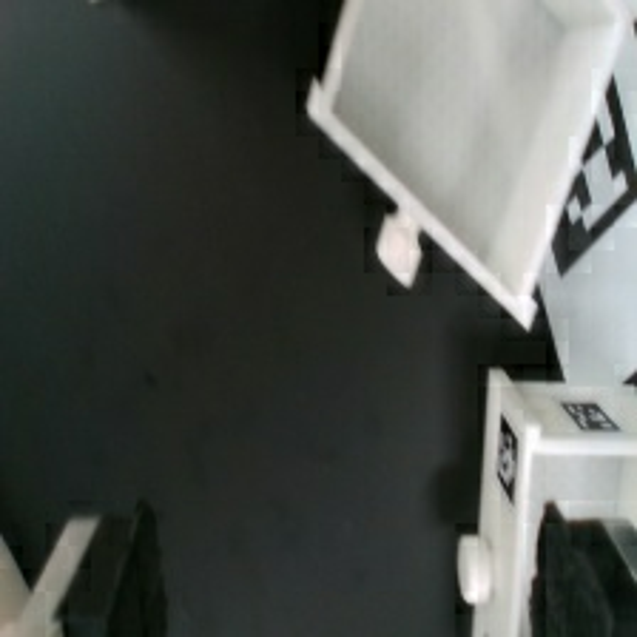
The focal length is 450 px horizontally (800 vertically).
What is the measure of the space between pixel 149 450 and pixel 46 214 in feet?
0.283

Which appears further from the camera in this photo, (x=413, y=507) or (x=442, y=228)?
(x=413, y=507)

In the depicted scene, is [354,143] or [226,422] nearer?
[354,143]

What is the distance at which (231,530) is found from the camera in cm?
25.8

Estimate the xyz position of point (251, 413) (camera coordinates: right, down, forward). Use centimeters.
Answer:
(-4.0, 3.1, 24.9)

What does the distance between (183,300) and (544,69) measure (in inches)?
7.76

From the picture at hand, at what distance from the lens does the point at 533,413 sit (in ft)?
0.746

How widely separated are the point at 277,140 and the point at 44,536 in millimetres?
183

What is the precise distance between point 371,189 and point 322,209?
1.02 inches

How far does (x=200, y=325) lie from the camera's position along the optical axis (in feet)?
0.790

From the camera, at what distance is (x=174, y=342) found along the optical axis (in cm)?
24.2

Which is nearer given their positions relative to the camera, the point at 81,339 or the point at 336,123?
the point at 336,123

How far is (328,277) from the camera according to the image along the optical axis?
9.43 inches

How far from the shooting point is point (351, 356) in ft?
0.808

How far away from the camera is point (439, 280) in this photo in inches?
9.53

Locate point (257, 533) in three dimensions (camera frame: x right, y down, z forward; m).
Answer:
(-0.038, 0.071, 0.259)

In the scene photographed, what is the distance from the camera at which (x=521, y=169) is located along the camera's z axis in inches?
9.24

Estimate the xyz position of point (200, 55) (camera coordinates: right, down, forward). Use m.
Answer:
(-0.060, -0.071, 0.221)

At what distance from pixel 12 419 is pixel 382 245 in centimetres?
20.6

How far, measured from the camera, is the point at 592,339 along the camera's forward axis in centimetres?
25.1

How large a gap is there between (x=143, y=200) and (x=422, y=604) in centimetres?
20.4
